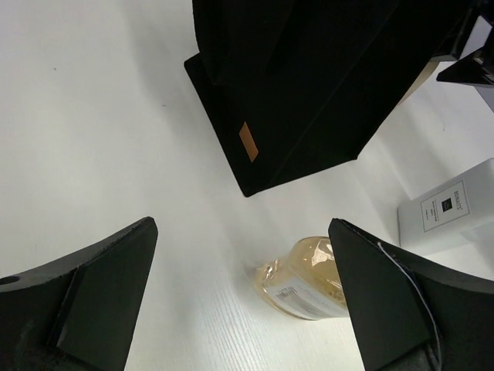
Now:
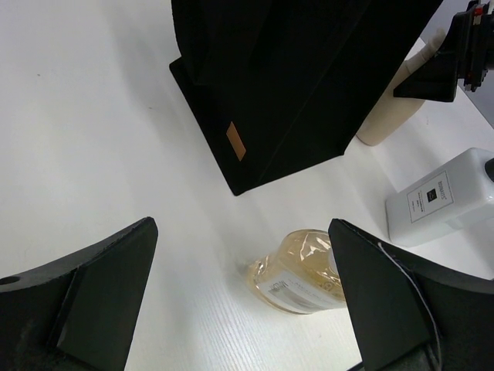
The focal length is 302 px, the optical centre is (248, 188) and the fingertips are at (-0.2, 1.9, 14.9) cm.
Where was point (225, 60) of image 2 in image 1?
[243, 61]
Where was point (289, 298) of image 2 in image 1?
[297, 304]
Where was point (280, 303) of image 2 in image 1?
[287, 308]
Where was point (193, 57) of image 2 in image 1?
[212, 57]
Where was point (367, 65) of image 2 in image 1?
[388, 70]
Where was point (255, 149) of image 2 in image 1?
[267, 151]
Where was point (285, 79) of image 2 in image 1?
[304, 82]
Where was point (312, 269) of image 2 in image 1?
[322, 277]
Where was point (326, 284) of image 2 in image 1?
[337, 293]
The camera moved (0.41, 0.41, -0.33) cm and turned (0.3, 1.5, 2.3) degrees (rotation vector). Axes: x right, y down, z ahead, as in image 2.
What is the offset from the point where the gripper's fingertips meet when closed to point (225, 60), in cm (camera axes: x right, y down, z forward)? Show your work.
Same point in image 1: (243, 61)
Lens distortion: small
Without the rotation = (243, 61) rotated by (-0.3, -1.5, -2.3) degrees = (230, 63)
Shift in x = 230 - 225 = 5 px, too small to triangulate
Depth ≈ 29.3 cm
Right of the camera = (x - centre x) · depth / focal length = (225 - 248) · 29.3 / 302 = -2.2 cm
Down from the camera = (y - centre y) · depth / focal length = (60 - 188) · 29.3 / 302 = -12.4 cm
From the fingertips = (right, down, depth) - fingertips = (-2.2, -12.4, 29.3) - (-0.2, 1.9, 14.9) = (-2.0, -14.3, 14.4) cm
If I closed now, would that point be between the fingertips? no
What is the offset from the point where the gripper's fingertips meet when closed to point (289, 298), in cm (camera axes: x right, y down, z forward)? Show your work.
Same point in image 1: (297, 304)
Lens distortion: small
Without the rotation = (297, 304) rotated by (-0.3, -1.5, -2.3) degrees = (294, 303)
Shift in x = 294 - 289 = 5 px, too small to triangulate
Depth ≈ 31.1 cm
Right of the camera = (x - centre x) · depth / focal length = (289 - 248) · 31.1 / 302 = 4.2 cm
Down from the camera = (y - centre y) · depth / focal length = (298 - 188) · 31.1 / 302 = 11.3 cm
From the fingertips = (right, down, depth) - fingertips = (4.2, 11.3, 31.1) - (-0.2, 1.9, 14.9) = (4.4, 9.4, 16.2) cm
If I closed now, would that point be between the fingertips? no
